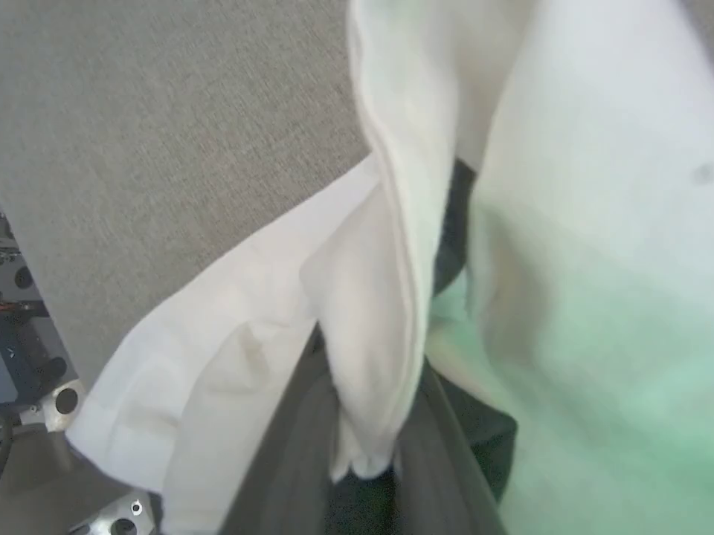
Question: camera to point 4,309 distance pls
(in inches) Tell me briefly.
Answer: From the viewpoint of this photo, point 4,309 is 15.6 inches away.

Question: camera to point 39,326 distance pls
(in inches) Tell me briefly.
Answer: From the viewpoint of this photo, point 39,326 is 16.0 inches away.

Question: camera to point 56,76 distance pls
(in inches) Tell me briefly.
Answer: From the viewpoint of this photo, point 56,76 is 7.2 inches away.

Question: camera to point 127,88 distance pls
(in inches) Tell me briefly.
Answer: From the viewpoint of this photo, point 127,88 is 6.9 inches away.

Question: camera to point 0,298 distance pls
(in inches) Tell me briefly.
Answer: From the viewpoint of this photo, point 0,298 is 15.2 inches away.

Question: camera to point 158,77 distance pls
(in inches) Tell me briefly.
Answer: From the viewpoint of this photo, point 158,77 is 6.8 inches away.

Question: How far is point 158,77 from point 42,461? (in inches) Tell me briefly.
Answer: The Euclidean distance from point 158,77 to point 42,461 measures 12.5 inches.

Question: Tell me if point 42,461 is nearer to the camera than 5 inches. Return a boolean.
Answer: false

